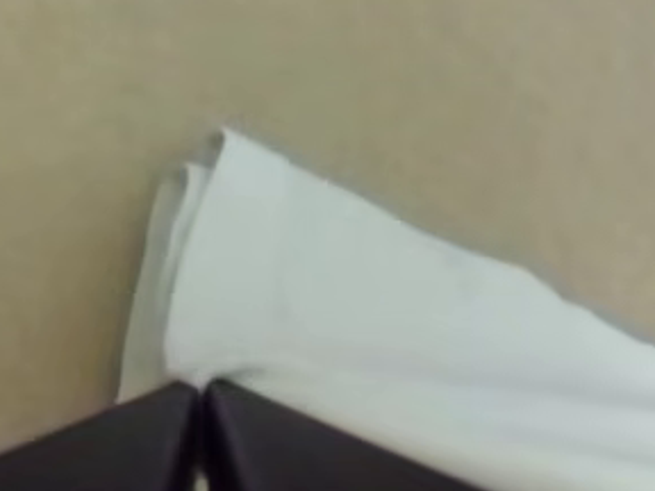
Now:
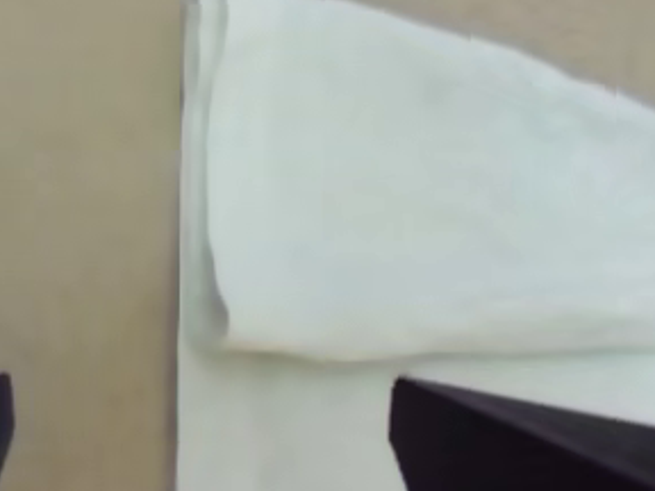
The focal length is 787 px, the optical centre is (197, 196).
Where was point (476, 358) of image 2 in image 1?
out of view
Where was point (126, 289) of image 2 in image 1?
out of view
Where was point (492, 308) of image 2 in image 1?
out of view
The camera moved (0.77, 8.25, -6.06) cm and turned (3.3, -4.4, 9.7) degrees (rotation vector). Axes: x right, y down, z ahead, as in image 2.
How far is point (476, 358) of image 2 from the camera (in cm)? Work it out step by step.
Match in image 1: out of view, so can't triangulate
Estimated depth ≈ 24.3 cm
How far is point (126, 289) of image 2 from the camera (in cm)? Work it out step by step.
Match in image 1: out of view, so can't triangulate
Estimated depth ≈ 22.2 cm
